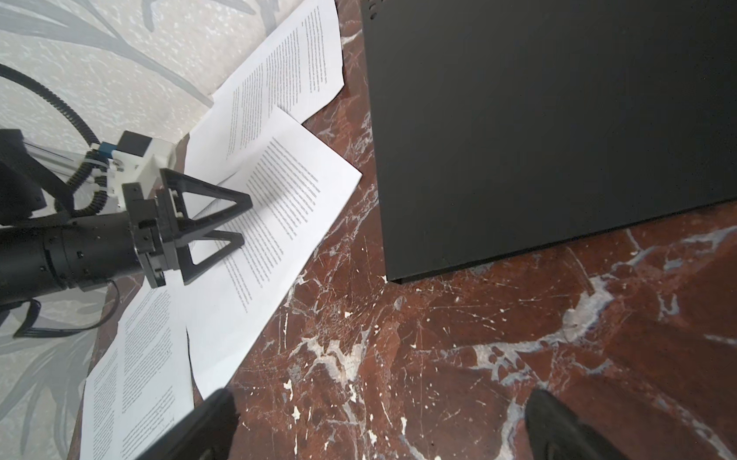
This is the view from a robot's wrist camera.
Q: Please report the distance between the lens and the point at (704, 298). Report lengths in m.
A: The z-distance from the camera to the point at (704, 298) is 0.135 m.
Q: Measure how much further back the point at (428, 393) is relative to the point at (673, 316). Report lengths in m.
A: Relative to the camera, the point at (428, 393) is deeper than the point at (673, 316) by 0.057 m.
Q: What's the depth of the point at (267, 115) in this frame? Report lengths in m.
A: The point at (267, 115) sits 0.436 m from the camera.
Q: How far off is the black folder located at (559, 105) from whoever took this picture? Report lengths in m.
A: From where the picture was taken, the black folder located at (559, 105) is about 0.192 m away.
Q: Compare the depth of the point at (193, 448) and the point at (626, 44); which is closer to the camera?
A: Of the point at (193, 448) and the point at (626, 44), the shallower in depth is the point at (193, 448).
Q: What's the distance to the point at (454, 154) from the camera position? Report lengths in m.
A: Relative to the camera, the point at (454, 154) sits at a depth of 0.222 m.
